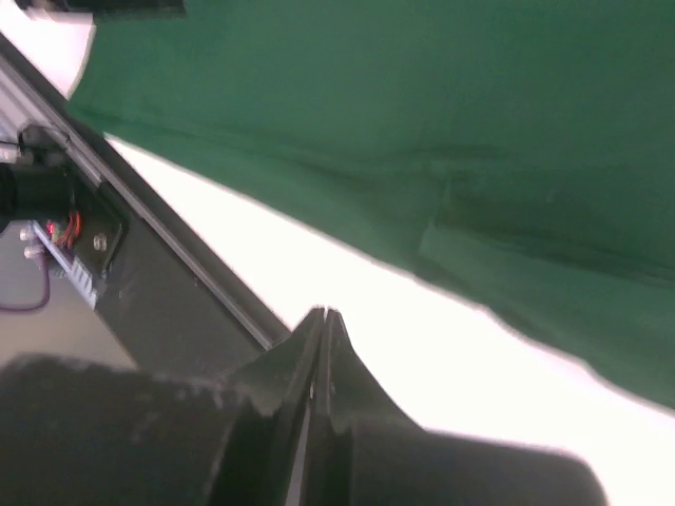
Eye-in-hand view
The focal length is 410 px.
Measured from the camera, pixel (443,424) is 11.8 inches away.
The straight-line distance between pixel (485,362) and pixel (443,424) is 2.4 inches.
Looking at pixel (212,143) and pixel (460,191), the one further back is pixel (212,143).
